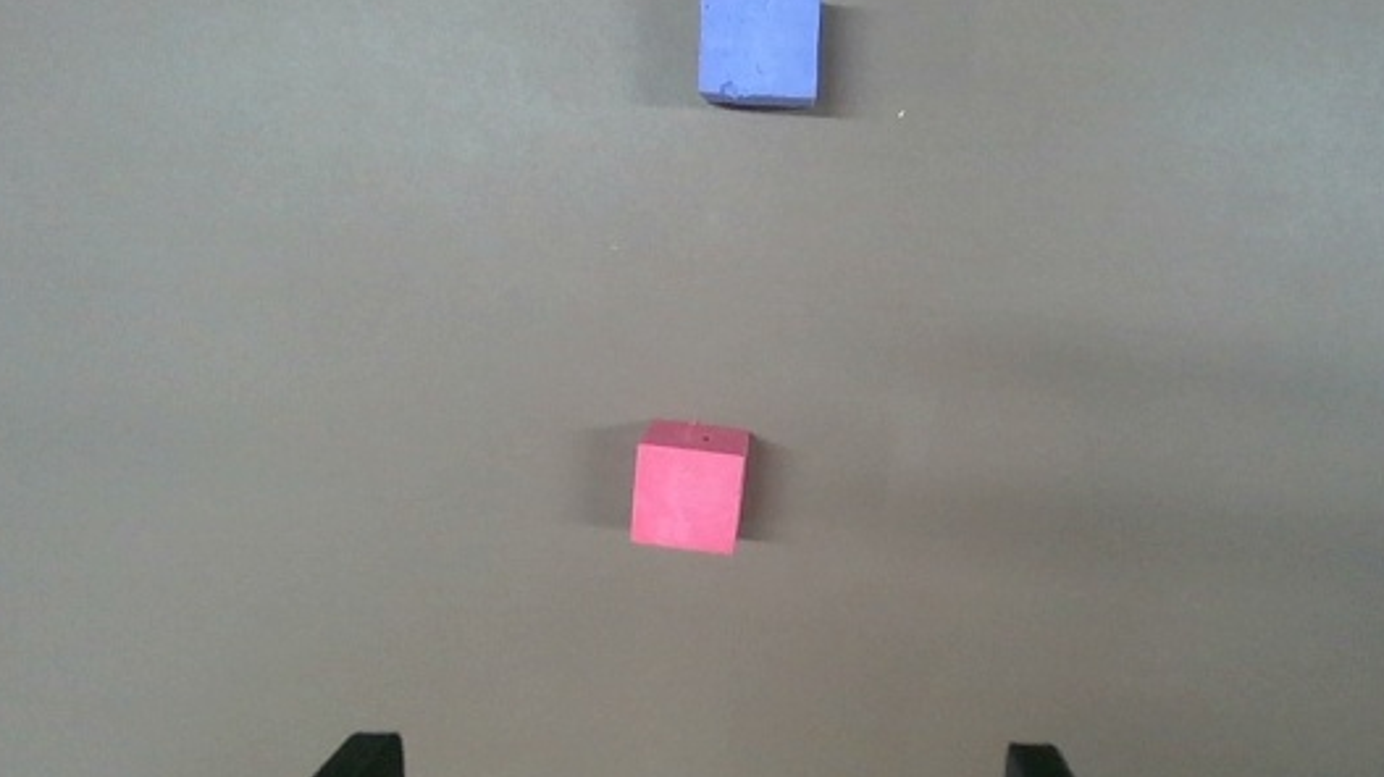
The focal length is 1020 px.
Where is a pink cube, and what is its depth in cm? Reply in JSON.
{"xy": [689, 471], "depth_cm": 57.1}
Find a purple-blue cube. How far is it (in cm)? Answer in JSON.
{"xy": [757, 51], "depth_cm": 52.0}
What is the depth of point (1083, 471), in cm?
62.5
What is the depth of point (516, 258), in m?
0.604
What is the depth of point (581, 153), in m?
0.590
